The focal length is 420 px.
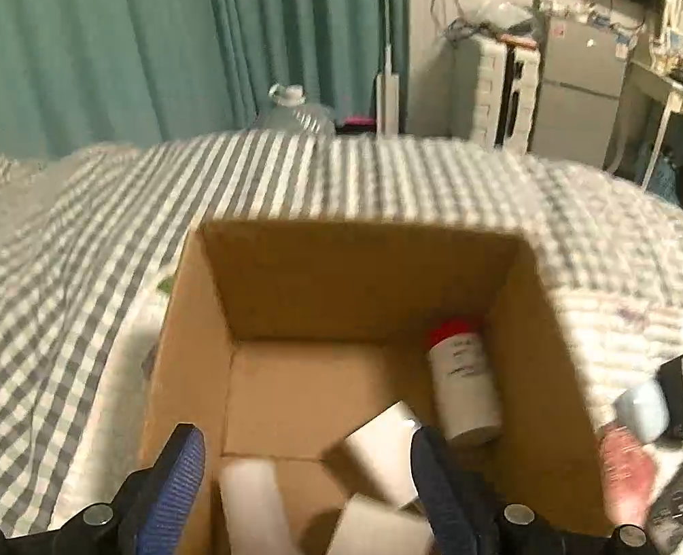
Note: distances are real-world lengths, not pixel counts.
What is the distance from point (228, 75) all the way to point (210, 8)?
34.9 cm

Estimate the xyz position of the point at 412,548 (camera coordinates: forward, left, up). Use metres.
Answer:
(0.164, -0.036, -0.124)

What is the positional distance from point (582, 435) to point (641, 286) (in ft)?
0.808

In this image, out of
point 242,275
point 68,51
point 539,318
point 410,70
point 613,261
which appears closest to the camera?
point 539,318

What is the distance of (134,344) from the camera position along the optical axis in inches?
10.29

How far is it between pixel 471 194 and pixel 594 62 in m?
1.462

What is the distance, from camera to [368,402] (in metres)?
0.251

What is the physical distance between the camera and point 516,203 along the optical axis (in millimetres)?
376

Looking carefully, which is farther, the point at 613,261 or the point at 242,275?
the point at 613,261

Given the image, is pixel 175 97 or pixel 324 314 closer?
pixel 324 314

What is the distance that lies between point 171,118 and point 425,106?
1192mm

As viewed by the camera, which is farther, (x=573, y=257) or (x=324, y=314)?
(x=573, y=257)

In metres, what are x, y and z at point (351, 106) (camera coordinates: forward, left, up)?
(1.956, -0.059, 0.847)

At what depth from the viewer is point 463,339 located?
9.84 inches

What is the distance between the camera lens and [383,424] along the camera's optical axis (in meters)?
0.220

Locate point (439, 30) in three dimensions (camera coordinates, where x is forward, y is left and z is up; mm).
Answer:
(1635, -461, 1126)

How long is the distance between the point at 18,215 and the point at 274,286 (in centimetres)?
40.6

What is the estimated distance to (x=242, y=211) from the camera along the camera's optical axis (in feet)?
1.237

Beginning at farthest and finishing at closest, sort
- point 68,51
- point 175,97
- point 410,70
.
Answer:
point 410,70
point 175,97
point 68,51

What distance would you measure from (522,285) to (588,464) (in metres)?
0.103

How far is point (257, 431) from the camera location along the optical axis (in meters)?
0.235

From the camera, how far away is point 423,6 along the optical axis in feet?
5.157

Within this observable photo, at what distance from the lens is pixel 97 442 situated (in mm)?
211
